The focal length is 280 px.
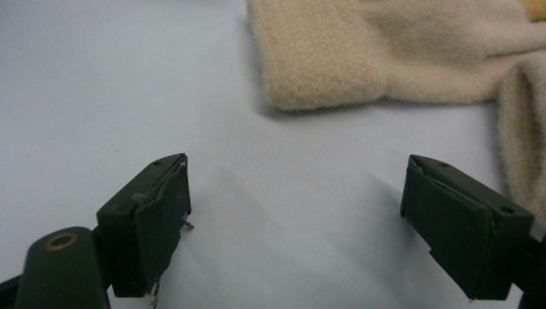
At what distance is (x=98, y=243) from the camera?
2.40 inches

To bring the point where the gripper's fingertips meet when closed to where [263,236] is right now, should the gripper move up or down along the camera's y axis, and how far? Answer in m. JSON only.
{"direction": "down", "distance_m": 0.023}

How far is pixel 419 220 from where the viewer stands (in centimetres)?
8.1

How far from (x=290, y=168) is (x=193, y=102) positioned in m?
0.055

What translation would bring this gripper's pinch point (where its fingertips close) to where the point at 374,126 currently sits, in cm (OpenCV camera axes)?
(3.6, -1.9, 1.1)

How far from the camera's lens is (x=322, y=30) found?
0.411 ft

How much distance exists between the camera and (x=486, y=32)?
0.418 ft

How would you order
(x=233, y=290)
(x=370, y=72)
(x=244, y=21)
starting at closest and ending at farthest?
(x=233, y=290), (x=370, y=72), (x=244, y=21)

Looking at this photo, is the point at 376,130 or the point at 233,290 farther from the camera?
the point at 376,130

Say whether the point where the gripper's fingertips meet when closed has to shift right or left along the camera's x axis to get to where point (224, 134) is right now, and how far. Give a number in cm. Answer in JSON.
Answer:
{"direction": "left", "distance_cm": 2.9}

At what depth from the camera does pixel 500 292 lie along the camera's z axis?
62mm

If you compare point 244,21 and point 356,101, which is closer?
point 356,101

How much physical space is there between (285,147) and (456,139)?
0.075 m

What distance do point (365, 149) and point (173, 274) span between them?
0.285 ft

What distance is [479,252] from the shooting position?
0.060m

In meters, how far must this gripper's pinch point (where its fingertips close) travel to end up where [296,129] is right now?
0.020

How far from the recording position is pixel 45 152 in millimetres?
115

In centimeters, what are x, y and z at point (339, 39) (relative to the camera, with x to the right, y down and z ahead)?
(3.0, -5.1, 12.4)

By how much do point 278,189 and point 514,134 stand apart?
0.097 metres

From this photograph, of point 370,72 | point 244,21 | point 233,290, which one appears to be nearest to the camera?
point 233,290

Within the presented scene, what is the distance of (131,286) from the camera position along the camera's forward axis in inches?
2.49

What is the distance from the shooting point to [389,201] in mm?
106

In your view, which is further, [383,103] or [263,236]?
[383,103]

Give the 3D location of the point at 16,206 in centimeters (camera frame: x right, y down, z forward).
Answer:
(-9.6, 2.0, 10.4)

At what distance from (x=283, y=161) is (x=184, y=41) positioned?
8.8 cm

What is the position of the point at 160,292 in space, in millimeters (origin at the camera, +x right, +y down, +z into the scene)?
(-36, 45, 90)

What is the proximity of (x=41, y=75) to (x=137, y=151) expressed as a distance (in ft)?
0.232
